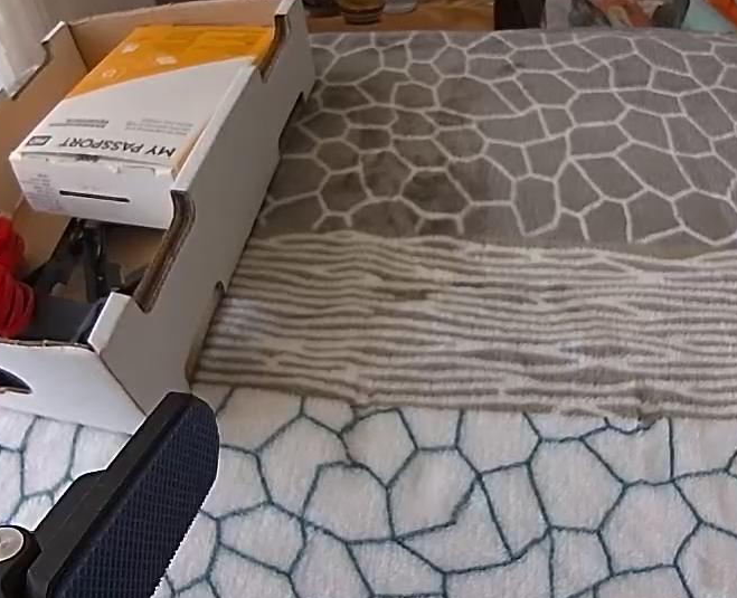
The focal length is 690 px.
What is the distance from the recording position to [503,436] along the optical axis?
245 mm

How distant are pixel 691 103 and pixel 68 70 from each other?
40.3cm

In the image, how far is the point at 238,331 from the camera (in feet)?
0.979

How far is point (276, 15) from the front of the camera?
1.171ft

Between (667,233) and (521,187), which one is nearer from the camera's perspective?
(667,233)

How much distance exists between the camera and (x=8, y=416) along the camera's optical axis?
0.287 m

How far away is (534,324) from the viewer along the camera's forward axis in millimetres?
276

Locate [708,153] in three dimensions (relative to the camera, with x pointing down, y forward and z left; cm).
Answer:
(-7.4, 32.6, -17.8)

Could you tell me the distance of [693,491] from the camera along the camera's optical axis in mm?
215

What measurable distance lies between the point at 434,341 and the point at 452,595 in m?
0.106

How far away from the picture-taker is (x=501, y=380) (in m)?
0.261

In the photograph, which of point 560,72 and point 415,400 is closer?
point 415,400

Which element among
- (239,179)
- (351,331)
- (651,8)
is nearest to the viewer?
(351,331)

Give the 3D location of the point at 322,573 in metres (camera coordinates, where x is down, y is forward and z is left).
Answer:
(0.093, 0.221, 0.018)

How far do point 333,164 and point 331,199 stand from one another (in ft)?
0.091

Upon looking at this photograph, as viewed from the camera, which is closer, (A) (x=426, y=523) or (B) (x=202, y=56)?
(A) (x=426, y=523)

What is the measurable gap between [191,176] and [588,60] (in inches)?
10.25

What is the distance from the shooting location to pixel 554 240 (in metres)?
0.305

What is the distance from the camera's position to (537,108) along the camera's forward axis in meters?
0.370

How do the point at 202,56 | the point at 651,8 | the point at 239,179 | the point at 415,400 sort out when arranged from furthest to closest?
the point at 651,8 → the point at 202,56 → the point at 239,179 → the point at 415,400

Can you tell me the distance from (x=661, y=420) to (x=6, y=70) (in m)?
0.570

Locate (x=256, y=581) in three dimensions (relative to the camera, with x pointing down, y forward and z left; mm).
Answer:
(97, 223, 41)

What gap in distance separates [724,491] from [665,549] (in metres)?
0.031
